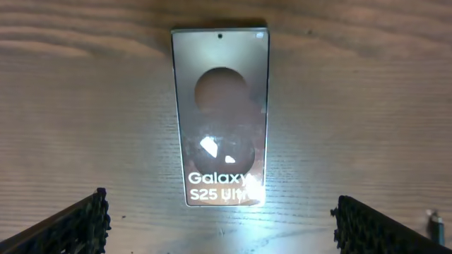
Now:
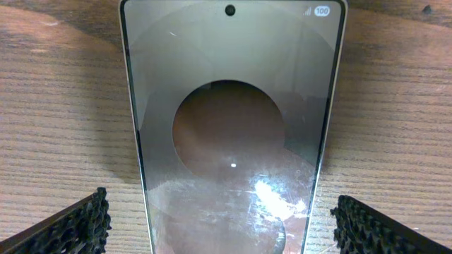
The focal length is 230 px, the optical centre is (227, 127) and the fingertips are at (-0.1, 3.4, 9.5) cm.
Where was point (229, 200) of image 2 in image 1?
[223, 129]
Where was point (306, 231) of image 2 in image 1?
[265, 147]
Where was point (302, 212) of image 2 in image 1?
[262, 136]
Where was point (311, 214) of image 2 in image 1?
[266, 137]
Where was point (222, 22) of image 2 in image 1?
[216, 41]
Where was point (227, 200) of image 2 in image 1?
[222, 130]
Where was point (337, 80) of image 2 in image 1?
[270, 65]
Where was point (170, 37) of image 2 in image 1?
[193, 49]
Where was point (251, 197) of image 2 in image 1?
[234, 127]
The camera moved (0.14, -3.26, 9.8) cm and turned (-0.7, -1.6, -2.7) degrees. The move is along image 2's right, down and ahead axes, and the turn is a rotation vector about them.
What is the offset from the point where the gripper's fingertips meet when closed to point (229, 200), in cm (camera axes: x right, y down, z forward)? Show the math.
Same point in image 1: (223, 129)
Lens distortion: small
Without the rotation = (223, 129) rotated by (0.7, 1.6, 2.7) degrees = (229, 126)
Disparity in y = 126 - 200 = -74 px
Pixels from centre = 126 - 127 = -1 px
Depth = (focal length × move down - pixels from centre × move ahead) / disparity = (230 × (-3.26) - (-1) × 9.8) / (-74) = (-749.8 - (-9.8)) / (-74) = -740 / (-74) = 10.0 cm
Right of the camera = (x - centre x) × depth / focal length = (229 - 227) × 10.0 / 230 = 0.1 cm
Down from the camera = (y - centre y) × depth / focal length = (200 - 127) × 10.0 / 230 = 3.2 cm
From the fingertips = (right, down, depth) - fingertips = (0.1, 3.2, 10.0) - (-0.1, 3.4, 9.5) = (0.2, -0.2, 0.5) cm
Between the fingers? maybe
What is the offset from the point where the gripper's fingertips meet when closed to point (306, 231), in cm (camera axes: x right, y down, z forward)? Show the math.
Same point in image 1: (265, 147)
Lens distortion: small
Without the rotation = (265, 147) rotated by (0.7, 1.6, 2.7) degrees = (271, 146)
Disparity in y = 146 - 231 = -85 px
Pixels from centre = 146 - 127 = 19 px
Depth = (focal length × move down - pixels from centre × move ahead) / disparity = (230 × (-3.26) - 19 × 9.8) / (-85) = (-749.8 - 186.2) / (-85) = -936 / (-85) = 11.0 cm
Right of the camera = (x - centre x) × depth / focal length = (306 - 227) × 11.0 / 230 = 3.8 cm
Down from the camera = (y - centre y) × depth / focal length = (231 - 127) × 11.0 / 230 = 5.0 cm
From the fingertips = (right, down, depth) - fingertips = (3.8, 5.0, 11.0) - (-0.1, 3.4, 9.5) = (3.9, 1.6, 1.5) cm
Between the fingers? no
